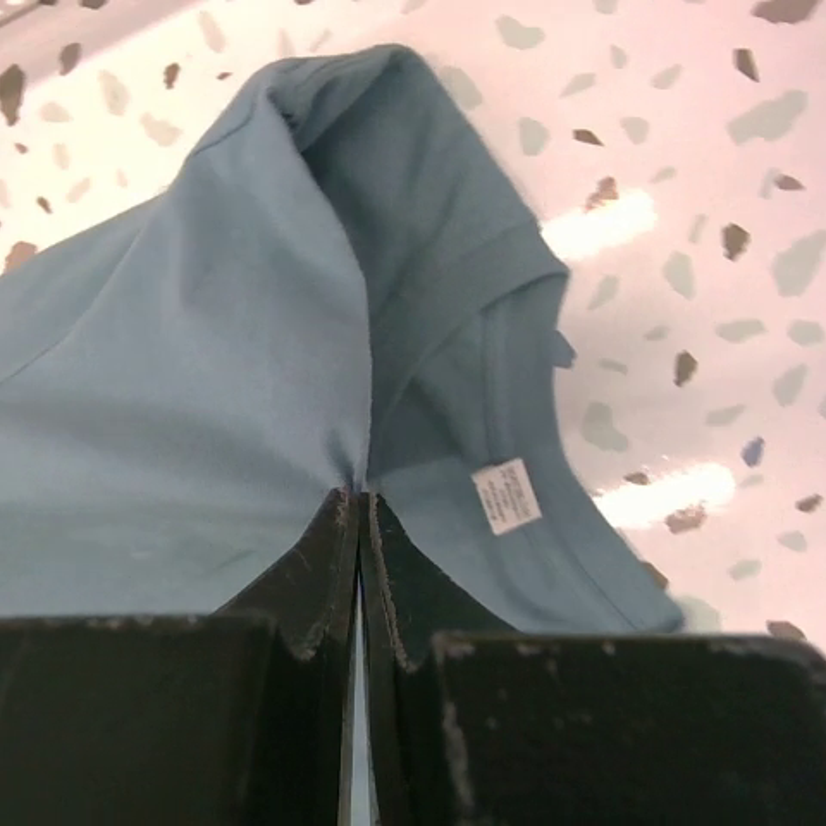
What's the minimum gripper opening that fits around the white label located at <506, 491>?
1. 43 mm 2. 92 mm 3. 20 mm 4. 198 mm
3. 20 mm
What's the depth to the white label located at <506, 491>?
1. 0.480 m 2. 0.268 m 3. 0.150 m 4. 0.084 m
2. 0.268 m
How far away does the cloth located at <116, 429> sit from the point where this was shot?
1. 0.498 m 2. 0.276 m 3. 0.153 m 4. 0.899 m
2. 0.276 m
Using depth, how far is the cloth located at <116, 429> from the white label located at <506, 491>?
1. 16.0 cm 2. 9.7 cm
1. 16.0 cm
